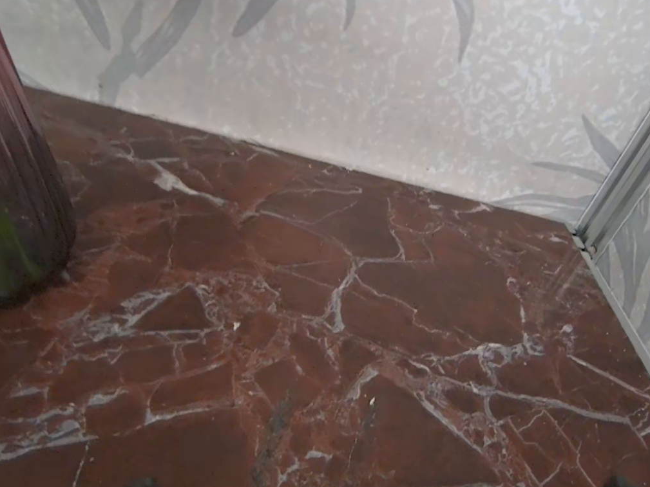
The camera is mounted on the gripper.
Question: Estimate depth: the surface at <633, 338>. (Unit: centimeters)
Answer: 37.5 centimeters

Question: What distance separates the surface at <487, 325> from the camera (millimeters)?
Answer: 350 millimeters

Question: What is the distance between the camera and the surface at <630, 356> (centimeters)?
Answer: 35.4 centimeters

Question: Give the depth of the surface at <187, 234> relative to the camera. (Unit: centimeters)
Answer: 36.3 centimeters

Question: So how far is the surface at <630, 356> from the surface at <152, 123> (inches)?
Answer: 20.0 inches

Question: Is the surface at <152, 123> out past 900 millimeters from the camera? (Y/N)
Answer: N

